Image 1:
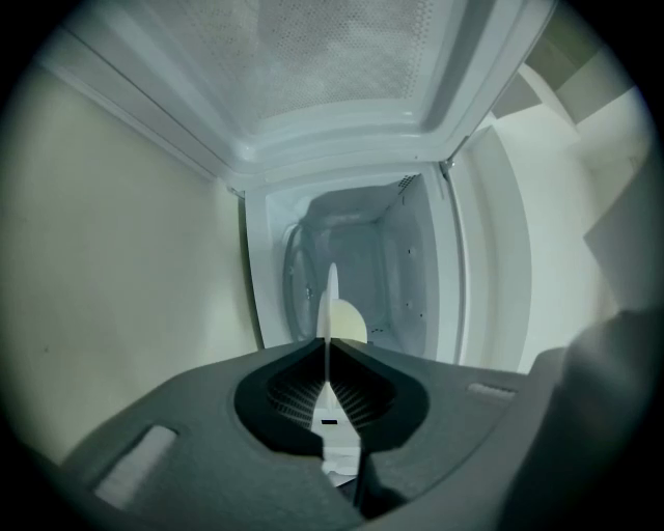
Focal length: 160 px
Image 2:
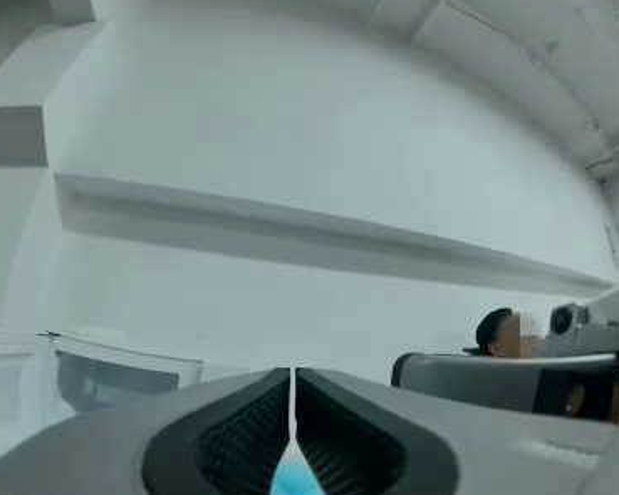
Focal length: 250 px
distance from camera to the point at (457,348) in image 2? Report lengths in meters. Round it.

1.09

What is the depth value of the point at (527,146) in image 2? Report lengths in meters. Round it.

1.71

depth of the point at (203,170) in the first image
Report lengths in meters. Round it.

0.11

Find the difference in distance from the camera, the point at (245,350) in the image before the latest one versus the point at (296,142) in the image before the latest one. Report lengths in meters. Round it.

0.04

